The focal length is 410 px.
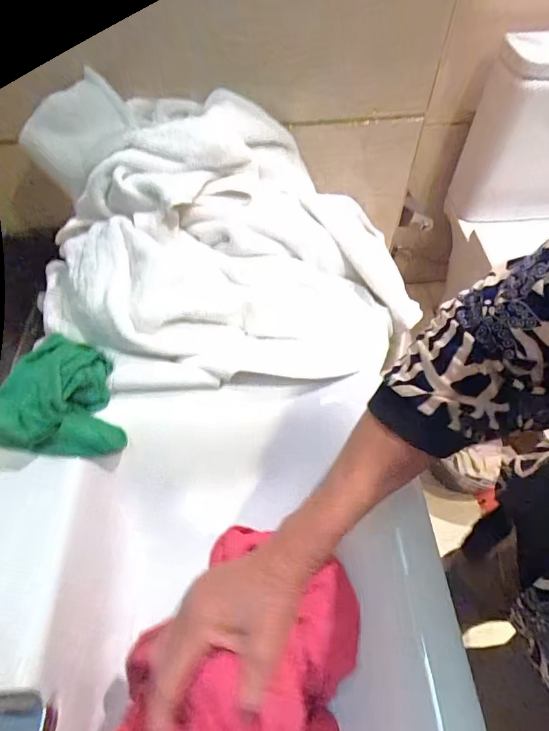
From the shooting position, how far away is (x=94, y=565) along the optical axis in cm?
39.5

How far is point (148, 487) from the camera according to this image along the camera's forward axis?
41.8cm

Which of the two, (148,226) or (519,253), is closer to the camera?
(148,226)

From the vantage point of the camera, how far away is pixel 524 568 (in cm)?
54.8

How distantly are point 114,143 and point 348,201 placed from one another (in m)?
0.276

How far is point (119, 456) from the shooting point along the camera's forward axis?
40.7 cm

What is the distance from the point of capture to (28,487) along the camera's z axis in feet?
1.241

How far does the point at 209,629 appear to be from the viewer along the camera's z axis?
0.255 metres

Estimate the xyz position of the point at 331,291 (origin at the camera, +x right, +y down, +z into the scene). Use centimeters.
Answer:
(6.6, -8.6, 47.2)

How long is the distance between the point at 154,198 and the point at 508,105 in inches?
46.04

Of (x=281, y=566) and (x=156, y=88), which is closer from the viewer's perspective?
(x=281, y=566)

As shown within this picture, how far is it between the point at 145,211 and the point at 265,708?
0.422 m

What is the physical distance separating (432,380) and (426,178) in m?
1.190

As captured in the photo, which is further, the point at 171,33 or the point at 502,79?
the point at 502,79

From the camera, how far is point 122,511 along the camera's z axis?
411 mm

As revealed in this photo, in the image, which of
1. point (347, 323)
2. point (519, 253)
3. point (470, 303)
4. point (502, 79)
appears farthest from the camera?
point (519, 253)

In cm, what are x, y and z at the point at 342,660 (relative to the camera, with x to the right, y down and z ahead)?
(5.0, 21.7, 29.9)

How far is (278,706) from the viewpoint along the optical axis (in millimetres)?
267

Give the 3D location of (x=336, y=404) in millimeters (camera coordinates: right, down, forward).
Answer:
(63, 40, 417)

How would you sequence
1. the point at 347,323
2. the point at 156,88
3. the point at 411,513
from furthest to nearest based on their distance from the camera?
the point at 156,88 → the point at 347,323 → the point at 411,513

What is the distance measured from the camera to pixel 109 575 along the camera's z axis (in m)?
0.397

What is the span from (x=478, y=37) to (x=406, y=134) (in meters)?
0.508

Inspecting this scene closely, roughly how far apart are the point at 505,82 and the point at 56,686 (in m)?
1.408
